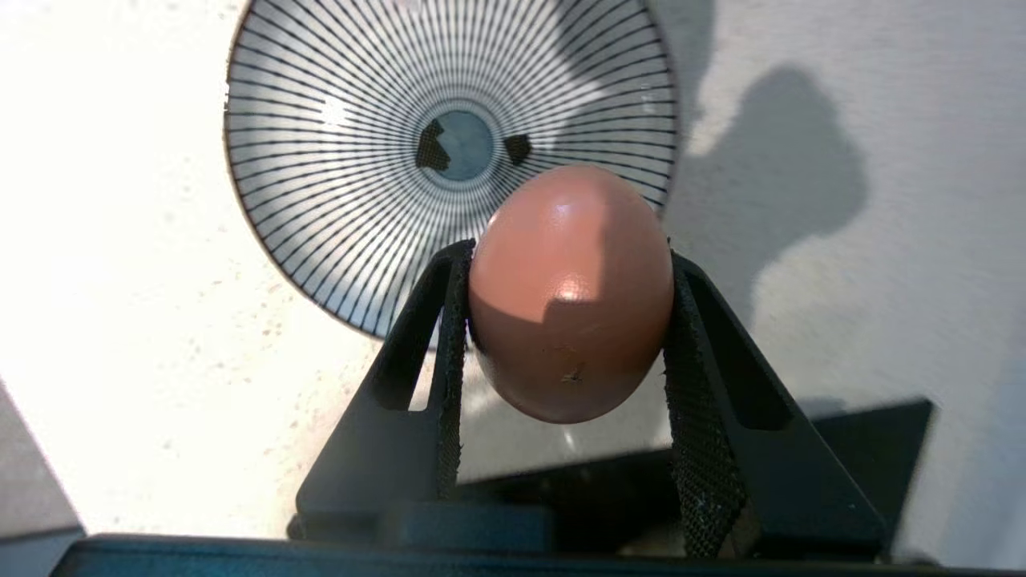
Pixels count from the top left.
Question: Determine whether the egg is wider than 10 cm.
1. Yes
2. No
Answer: 2

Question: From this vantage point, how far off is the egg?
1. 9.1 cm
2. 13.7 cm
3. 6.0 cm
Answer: 1

